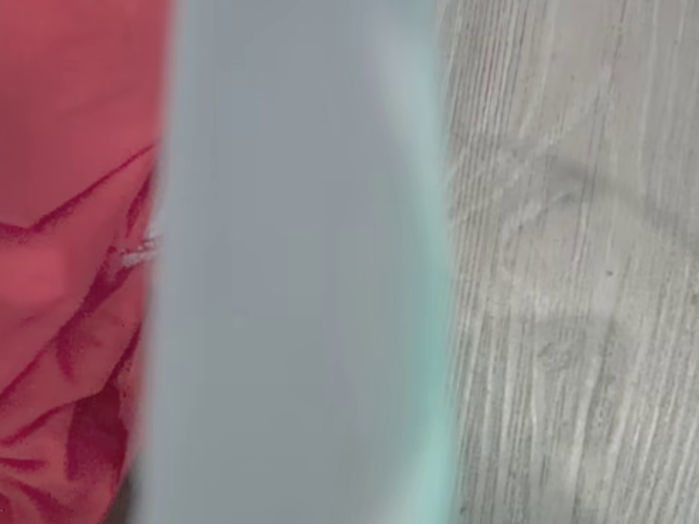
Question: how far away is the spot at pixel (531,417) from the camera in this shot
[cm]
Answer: About 26.0 centimetres.

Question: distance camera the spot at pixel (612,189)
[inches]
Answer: About 10.2 inches.

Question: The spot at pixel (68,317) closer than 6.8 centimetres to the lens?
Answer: No.

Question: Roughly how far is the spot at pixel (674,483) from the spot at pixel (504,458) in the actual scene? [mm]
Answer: About 60 millimetres.

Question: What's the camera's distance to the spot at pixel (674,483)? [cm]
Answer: About 26.5 centimetres.

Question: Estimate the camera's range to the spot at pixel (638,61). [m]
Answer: About 0.260 metres.

